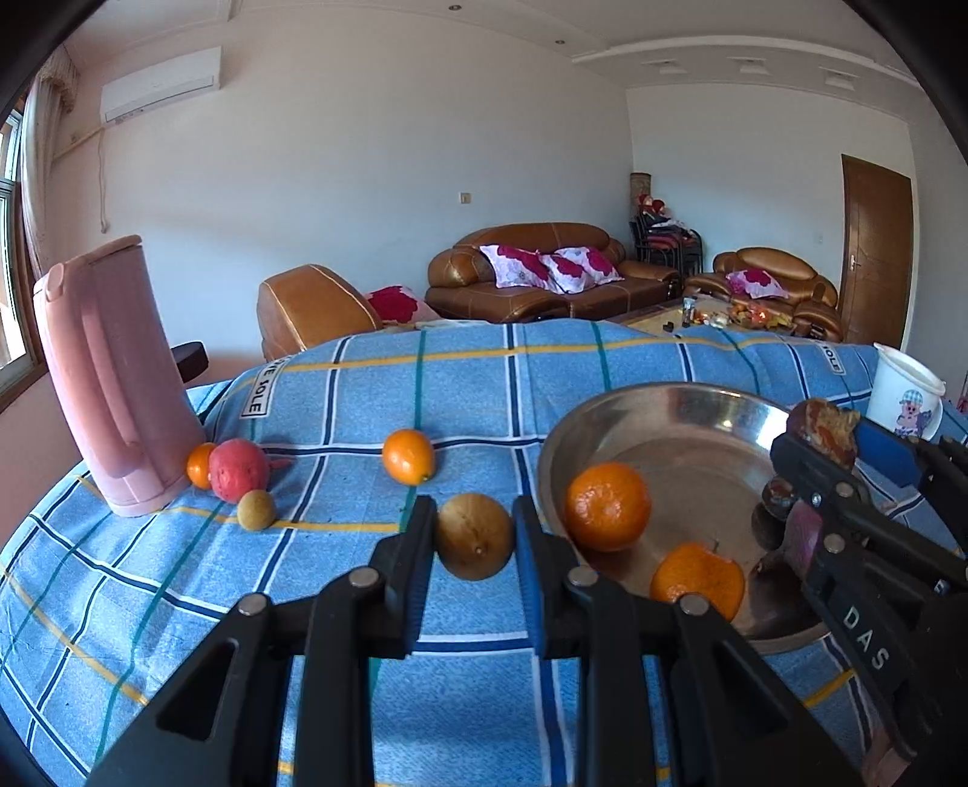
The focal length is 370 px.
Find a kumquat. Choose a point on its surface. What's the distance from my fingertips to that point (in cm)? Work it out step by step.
Where the fingertips would meet: at (472, 510), depth ≈ 13.1 cm
Kumquat: at (409, 456), depth ≈ 24.3 cm
Forward = object depth − fingertip depth = 24.3 − 13.1 = 11.2 cm
Right of the fingertips ≈ -4.2 cm
Down from the fingertips ≈ -0.7 cm
Distance = √(forward² + right² + down²) = √(11.2² + (-4.2)² + (-0.7)²) = 12.0 cm
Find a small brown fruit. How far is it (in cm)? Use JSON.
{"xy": [256, 510], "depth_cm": 20.8}
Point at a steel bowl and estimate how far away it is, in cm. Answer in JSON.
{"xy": [684, 406], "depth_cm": 26.5}
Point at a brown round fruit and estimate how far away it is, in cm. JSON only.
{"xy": [475, 536], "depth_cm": 10.2}
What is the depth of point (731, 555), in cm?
16.6
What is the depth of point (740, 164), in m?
2.451
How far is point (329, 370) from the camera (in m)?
0.313
